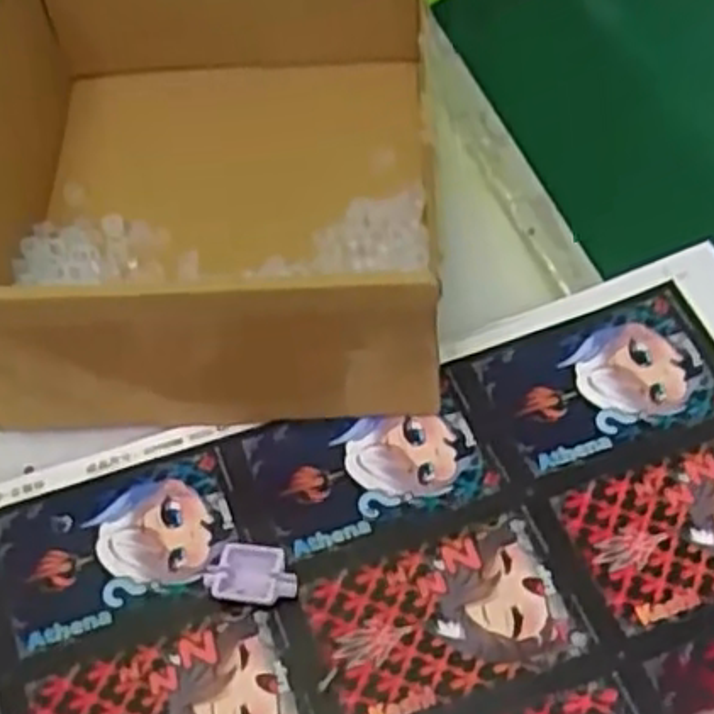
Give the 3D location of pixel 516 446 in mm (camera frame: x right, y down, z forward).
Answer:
(58, 33, 365)

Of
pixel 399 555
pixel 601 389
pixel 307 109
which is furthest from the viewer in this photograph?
pixel 307 109

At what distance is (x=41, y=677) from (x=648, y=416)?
0.230 metres

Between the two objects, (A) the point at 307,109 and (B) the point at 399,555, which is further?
(A) the point at 307,109

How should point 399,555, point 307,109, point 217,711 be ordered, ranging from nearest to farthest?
1. point 217,711
2. point 399,555
3. point 307,109

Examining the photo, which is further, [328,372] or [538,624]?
[328,372]

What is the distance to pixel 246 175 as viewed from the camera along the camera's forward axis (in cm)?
57.7

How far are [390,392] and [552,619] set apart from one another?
10.2 centimetres

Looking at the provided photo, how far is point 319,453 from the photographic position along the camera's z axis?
0.371 metres

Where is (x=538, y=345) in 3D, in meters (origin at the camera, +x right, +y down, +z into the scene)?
(0.071, -0.004, 0.397)

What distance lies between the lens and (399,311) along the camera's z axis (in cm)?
33.4

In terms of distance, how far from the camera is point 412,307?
331 mm

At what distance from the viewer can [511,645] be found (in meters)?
0.312

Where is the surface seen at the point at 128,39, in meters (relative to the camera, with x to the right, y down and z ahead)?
(-0.105, -0.143, 0.497)

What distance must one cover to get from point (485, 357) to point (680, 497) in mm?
93

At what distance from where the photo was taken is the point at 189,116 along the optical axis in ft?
1.781

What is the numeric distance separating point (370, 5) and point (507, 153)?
3.71 inches

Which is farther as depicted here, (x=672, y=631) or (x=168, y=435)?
(x=168, y=435)

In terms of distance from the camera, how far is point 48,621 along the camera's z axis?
33.0 centimetres

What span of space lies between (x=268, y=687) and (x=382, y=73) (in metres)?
0.323

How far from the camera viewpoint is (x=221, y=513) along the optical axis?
35.6 cm

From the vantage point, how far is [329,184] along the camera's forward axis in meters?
0.587

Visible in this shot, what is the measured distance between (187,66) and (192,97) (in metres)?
0.021
